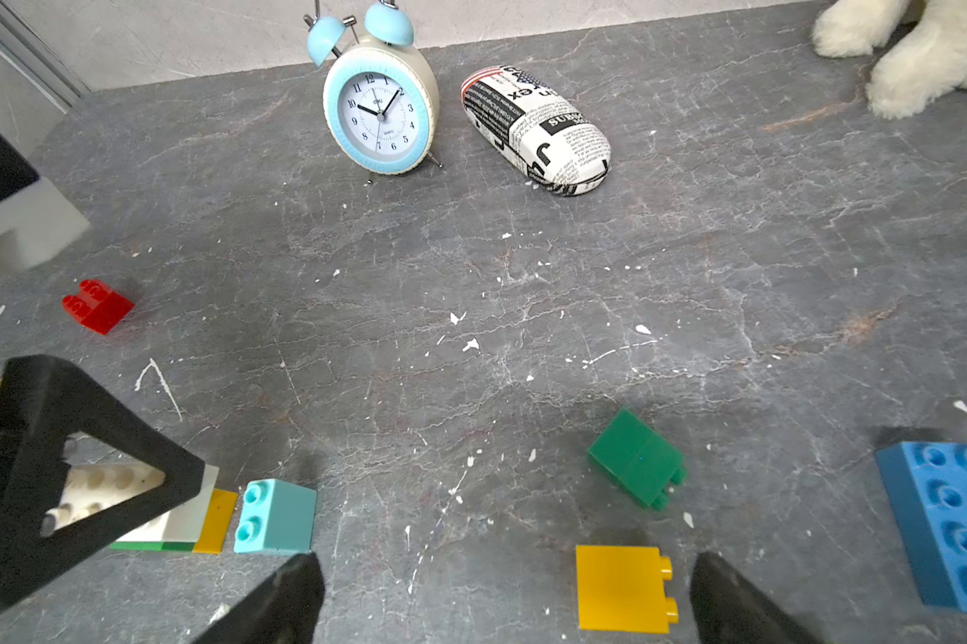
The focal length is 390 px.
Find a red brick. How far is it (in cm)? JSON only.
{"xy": [97, 303], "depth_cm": 30.9}
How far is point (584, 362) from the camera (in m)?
0.24
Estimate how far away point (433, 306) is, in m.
0.28
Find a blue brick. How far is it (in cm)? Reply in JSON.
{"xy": [965, 531], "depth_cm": 16.1}
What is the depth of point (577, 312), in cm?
26.1
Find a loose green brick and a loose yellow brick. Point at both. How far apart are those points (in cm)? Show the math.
Loose green brick: at (636, 460), depth ≈ 20.0 cm
Loose yellow brick: at (620, 588), depth ≈ 17.7 cm
Difference across the image ≈ 5.0 cm
Depth difference = 20.0 − 17.7 = 2.3 cm
Distance = √(difference across the image² + depth difference²) = √(5.0² + 2.3²) = 5.5 cm
